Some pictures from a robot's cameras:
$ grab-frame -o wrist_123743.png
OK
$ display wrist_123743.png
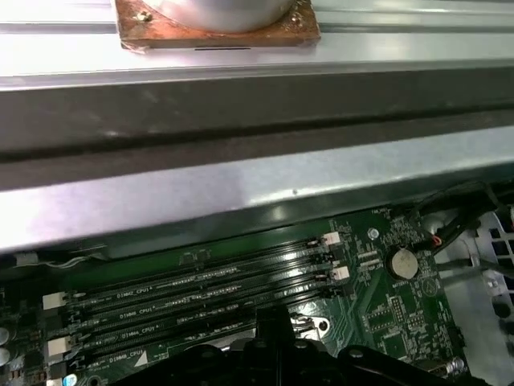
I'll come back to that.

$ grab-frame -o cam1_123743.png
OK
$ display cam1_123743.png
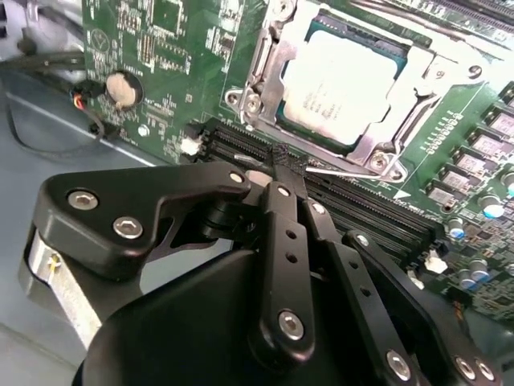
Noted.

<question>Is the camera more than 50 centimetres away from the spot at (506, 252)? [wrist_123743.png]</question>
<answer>No</answer>
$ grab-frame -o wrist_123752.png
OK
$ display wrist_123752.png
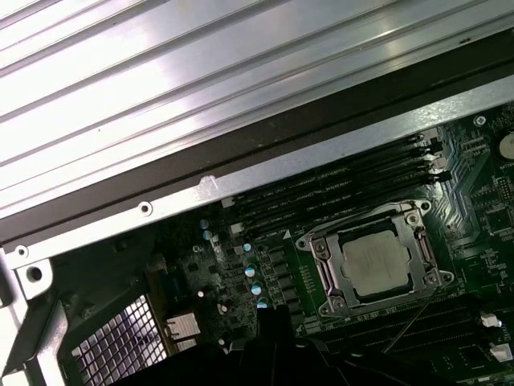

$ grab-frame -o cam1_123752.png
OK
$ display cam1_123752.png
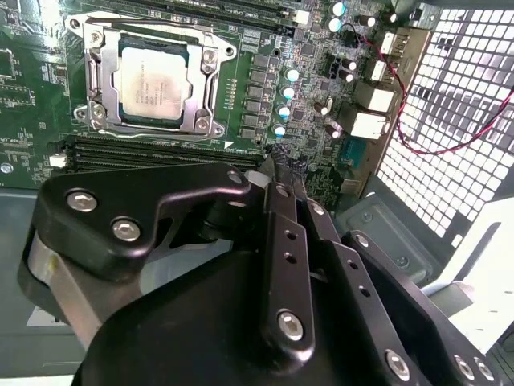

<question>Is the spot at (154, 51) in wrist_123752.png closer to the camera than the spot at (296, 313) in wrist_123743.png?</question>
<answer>No</answer>
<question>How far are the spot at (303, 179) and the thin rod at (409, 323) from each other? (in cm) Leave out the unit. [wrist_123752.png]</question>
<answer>13.5</answer>
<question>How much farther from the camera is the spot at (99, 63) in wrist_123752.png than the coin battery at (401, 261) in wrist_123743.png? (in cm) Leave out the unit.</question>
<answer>7.0</answer>
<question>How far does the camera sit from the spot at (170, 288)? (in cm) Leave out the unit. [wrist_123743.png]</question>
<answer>17.5</answer>
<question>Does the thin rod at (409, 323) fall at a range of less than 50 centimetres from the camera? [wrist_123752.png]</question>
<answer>Yes</answer>
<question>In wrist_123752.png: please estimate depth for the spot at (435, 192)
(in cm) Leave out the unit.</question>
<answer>23.1</answer>
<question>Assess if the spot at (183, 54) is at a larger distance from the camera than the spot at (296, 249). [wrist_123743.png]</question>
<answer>Yes</answer>
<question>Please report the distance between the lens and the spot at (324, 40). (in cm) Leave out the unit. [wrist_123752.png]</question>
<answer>25.3</answer>
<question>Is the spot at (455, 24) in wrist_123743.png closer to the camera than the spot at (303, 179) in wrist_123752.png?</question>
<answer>No</answer>
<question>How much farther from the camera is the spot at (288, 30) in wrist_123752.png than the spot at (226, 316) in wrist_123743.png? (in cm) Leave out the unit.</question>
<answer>7.9</answer>
